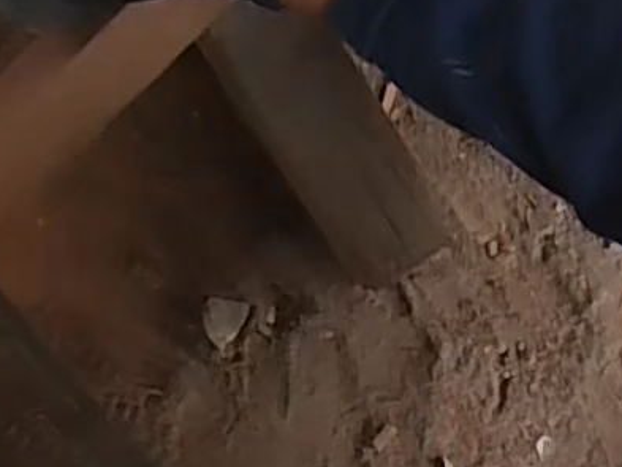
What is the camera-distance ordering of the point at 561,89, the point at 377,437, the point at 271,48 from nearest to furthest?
the point at 561,89
the point at 271,48
the point at 377,437

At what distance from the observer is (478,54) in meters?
0.313

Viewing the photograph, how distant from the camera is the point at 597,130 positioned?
29.2 cm

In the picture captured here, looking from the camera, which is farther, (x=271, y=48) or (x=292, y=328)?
(x=292, y=328)

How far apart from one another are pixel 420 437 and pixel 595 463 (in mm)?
101

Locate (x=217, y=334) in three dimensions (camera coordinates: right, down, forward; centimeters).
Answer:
(-5.3, 5.7, 52.9)

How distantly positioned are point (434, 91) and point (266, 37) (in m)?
0.120

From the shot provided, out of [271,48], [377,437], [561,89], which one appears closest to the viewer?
[561,89]

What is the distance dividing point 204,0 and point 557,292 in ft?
0.888

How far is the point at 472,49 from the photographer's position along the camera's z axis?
0.314m

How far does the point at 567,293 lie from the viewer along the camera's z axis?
54.3 centimetres

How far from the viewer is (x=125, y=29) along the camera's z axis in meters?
0.407

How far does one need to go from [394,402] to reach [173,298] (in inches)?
5.54

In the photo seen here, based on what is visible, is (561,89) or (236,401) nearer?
(561,89)

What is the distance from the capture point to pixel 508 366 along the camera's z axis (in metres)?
0.537

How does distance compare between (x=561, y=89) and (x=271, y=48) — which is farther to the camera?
(x=271, y=48)

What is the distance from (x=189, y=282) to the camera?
54.4cm

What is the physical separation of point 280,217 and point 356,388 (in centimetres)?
10.8

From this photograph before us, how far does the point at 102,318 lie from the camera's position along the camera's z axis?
534 mm

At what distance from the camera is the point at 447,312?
539mm

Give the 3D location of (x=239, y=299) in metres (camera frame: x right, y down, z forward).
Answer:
(-0.041, 0.038, 0.541)

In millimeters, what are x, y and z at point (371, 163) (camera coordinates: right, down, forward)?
(28, -32, 435)

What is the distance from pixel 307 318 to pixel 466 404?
10.3cm
